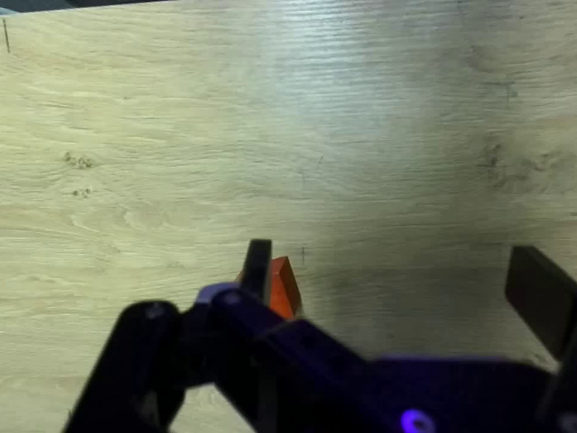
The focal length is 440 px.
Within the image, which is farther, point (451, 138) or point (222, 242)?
point (222, 242)

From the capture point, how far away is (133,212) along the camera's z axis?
381 millimetres

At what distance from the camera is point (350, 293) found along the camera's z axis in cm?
36.6

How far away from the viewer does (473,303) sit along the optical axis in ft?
1.15

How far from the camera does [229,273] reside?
38.0cm

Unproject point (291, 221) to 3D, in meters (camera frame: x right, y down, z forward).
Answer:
(0.003, 0.004, 0.360)

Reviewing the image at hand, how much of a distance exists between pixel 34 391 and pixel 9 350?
48mm

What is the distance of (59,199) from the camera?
1.278 feet

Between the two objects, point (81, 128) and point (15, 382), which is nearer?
point (81, 128)

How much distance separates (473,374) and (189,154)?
1.005 ft

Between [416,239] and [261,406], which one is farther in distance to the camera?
[416,239]

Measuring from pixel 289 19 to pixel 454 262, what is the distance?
0.23 metres

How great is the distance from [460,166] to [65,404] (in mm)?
430

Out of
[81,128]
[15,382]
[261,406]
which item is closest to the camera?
[261,406]

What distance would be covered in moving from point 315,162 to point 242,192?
0.07m

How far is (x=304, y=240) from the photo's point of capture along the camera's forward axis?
0.36 metres

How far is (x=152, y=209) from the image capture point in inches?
14.86

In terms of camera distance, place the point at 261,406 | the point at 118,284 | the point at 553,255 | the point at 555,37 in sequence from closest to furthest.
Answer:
1. the point at 261,406
2. the point at 555,37
3. the point at 553,255
4. the point at 118,284

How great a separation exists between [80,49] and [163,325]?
0.33 meters

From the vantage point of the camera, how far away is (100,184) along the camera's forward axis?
38.0cm

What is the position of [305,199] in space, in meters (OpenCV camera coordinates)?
(0.014, -0.013, 0.354)

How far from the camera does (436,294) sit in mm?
354

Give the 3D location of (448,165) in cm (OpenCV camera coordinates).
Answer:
(12.0, -3.9, 33.0)
